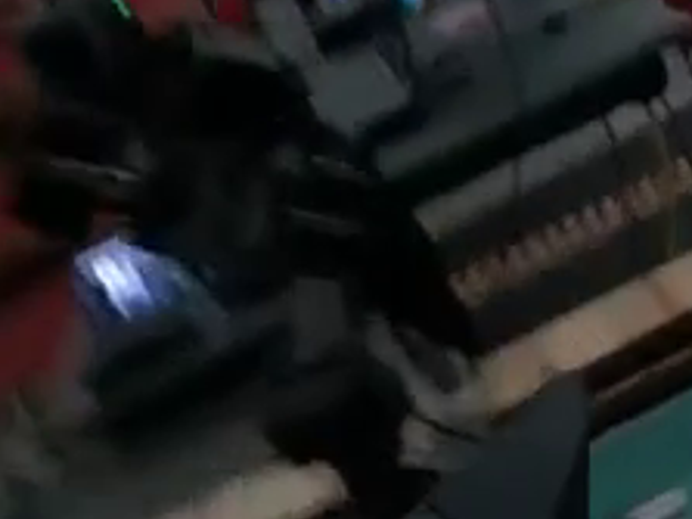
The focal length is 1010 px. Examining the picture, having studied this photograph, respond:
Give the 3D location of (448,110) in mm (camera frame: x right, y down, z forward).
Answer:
(111, -158, 1072)

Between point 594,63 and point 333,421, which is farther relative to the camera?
point 594,63

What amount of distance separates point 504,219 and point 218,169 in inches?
98.85

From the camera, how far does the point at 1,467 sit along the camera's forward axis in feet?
9.820

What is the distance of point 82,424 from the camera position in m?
1.045

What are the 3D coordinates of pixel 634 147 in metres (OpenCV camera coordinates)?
(0.904, -0.350, 3.070)

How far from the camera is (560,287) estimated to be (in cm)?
250.3

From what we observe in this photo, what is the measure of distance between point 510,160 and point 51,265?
1.921 meters

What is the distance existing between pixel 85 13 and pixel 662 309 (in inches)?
19.65

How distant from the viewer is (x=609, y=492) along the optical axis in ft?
2.055

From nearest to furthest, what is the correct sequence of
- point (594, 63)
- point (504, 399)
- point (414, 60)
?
point (504, 399)
point (594, 63)
point (414, 60)

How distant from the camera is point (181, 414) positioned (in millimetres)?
1037

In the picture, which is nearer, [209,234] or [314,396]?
[209,234]

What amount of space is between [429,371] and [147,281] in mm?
448

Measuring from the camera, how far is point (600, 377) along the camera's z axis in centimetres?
77.4

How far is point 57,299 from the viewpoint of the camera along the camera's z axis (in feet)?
9.152

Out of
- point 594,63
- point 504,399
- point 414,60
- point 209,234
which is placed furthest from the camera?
point 414,60

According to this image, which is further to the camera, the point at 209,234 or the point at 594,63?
the point at 594,63

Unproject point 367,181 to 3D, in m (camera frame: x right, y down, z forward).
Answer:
(0.014, -0.044, 0.587)

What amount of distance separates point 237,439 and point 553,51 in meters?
0.517

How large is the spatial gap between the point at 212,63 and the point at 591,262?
2.114m

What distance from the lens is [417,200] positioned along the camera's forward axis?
1002 mm

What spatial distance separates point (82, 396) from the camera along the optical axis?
3.555 ft
